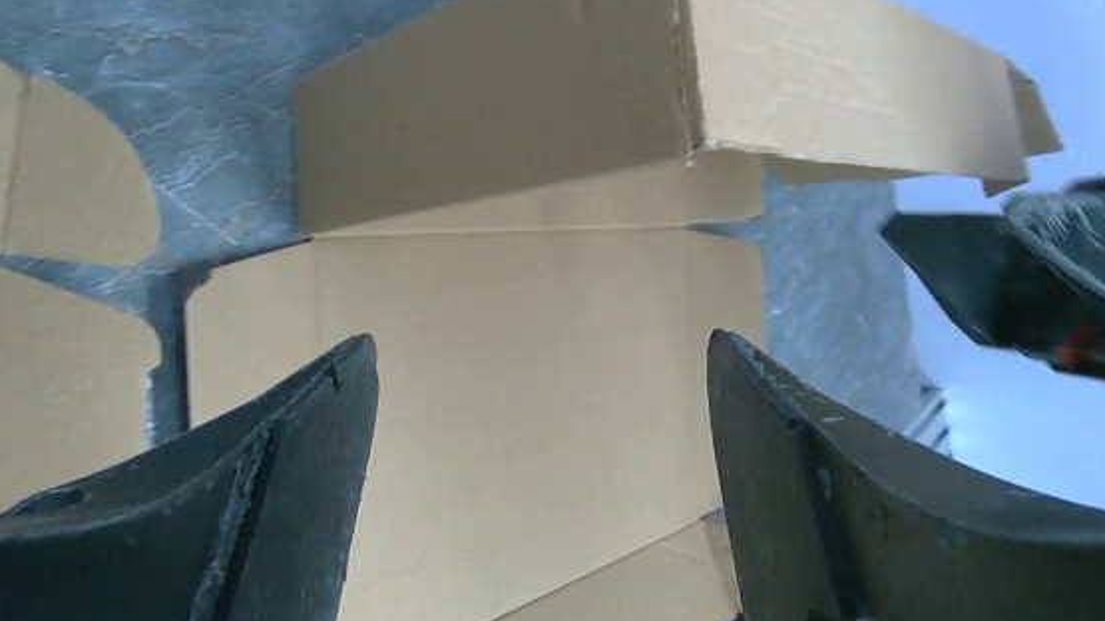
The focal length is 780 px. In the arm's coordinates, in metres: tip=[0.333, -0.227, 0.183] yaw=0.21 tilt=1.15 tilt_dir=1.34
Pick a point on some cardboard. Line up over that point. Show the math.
Cardboard: pixel (26, 375)
Where the gripper would land: (208, 343)
Gap right in the picture: about -0.052 m
Gap up in the picture: about -0.009 m
Picture right, in the arm's axes = (cos(yaw), sin(yaw)) = (cos(0.21), sin(0.21)) = (0.978, 0.208)
Picture up, in the arm's axes = (-sin(yaw), cos(yaw)) = (-0.208, 0.978)
Move = gap right * picture right + gap up * picture up = -0.052 * (0.978, 0.208) + (-0.009) * (-0.208, 0.978) = (-0.049, -0.020) m
Target = tip + move = (0.333, -0.227) + (-0.049, -0.020) = (0.284, -0.247) m
Distance to move = sqrt((-0.049)^2 + (-0.020)^2) = 0.053 m
Lined up before the move (within 0.02 m)? 0.053 >= 0.02, so no
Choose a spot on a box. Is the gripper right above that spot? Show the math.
Box: pixel (512, 158)
Where the gripper would land: (208, 343)
Gap right in the picture: about 0.035 m
Gap up in the picture: about 0.050 m
Picture right, in the arm's axes = (cos(yaw), sin(yaw)) = (cos(0.21), sin(0.21)) = (0.978, 0.208)
Picture up, in the arm's axes = (-sin(yaw), cos(yaw)) = (-0.208, 0.978)
Move = gap right * picture right + gap up * picture up = 0.035 * (0.978, 0.208) + 0.050 * (-0.208, 0.978) = (0.024, 0.056) m
Target = tip + move = (0.333, -0.227) + (0.024, 0.056) = (0.357, -0.171) m
Distance to move = sqrt(0.024^2 + 0.056^2) = 0.061 m
Lined up (within 0.02 m)? 0.061 >= 0.02, so no
